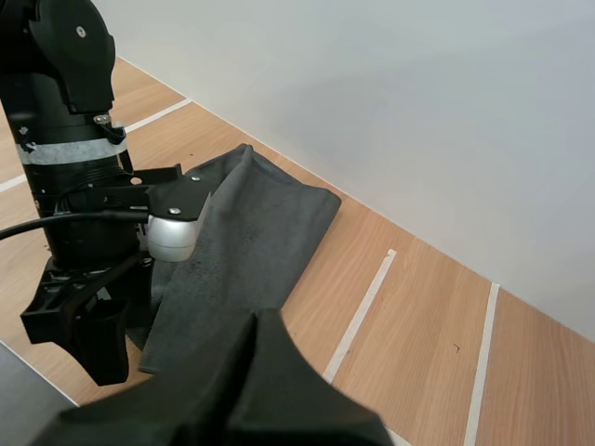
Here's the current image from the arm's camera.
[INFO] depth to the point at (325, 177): 0.607 metres
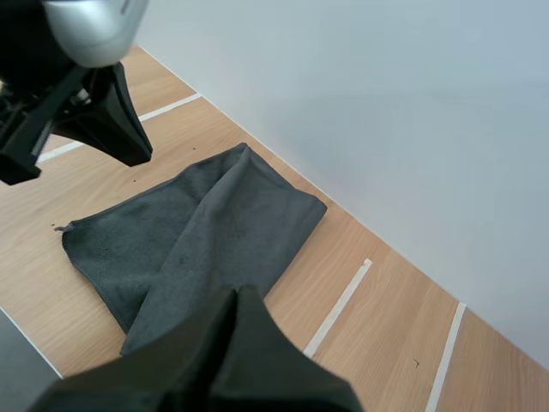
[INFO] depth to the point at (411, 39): 0.392 metres
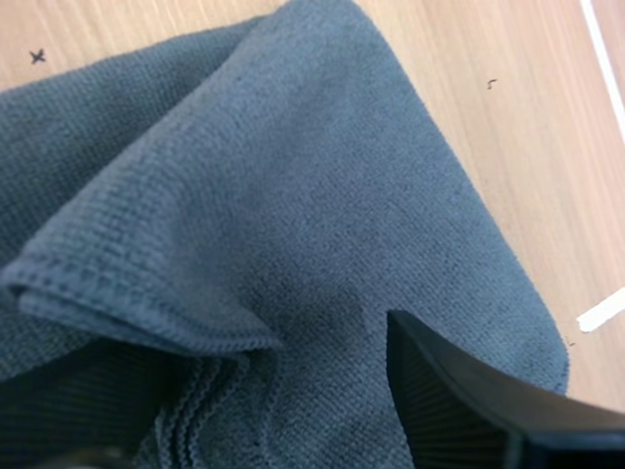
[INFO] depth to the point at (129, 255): 0.077 metres
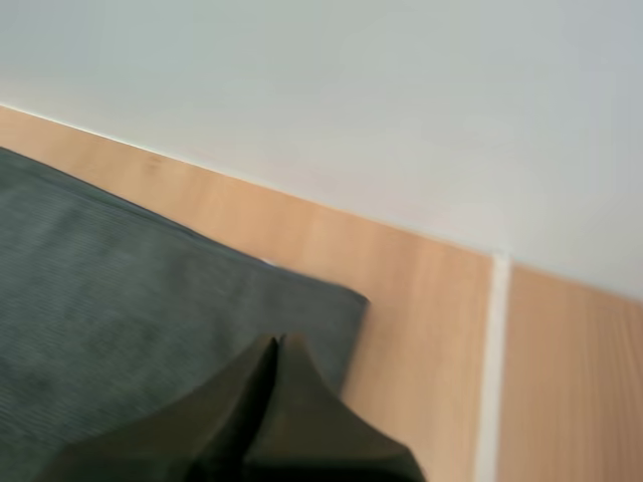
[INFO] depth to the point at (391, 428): 0.223 metres
